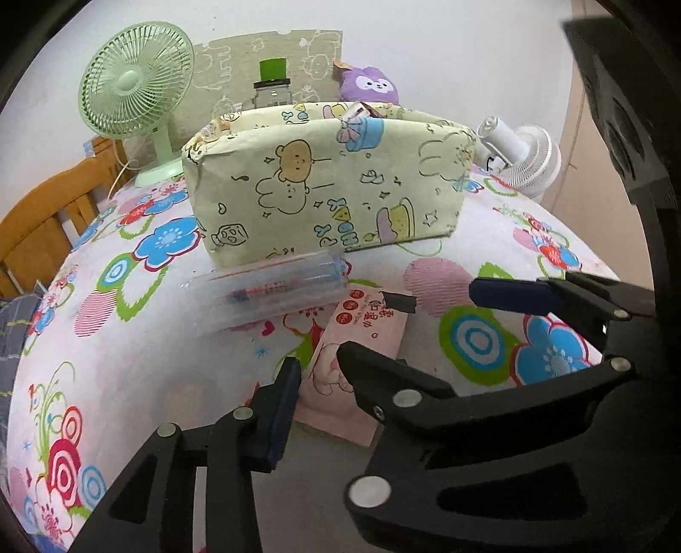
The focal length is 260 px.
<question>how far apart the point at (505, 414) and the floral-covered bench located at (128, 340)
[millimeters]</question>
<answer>Approximately 206 millimeters.</answer>
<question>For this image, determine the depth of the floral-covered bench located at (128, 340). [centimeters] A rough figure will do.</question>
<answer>Approximately 14 centimeters.</answer>
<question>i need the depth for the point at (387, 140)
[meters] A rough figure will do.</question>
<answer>Approximately 0.13 meters.</answer>
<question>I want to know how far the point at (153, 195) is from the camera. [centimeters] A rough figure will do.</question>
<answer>Approximately 31 centimeters.</answer>
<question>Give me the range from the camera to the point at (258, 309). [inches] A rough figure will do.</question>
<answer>Approximately 6 inches.</answer>
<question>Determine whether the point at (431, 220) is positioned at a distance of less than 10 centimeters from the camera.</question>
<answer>No.</answer>
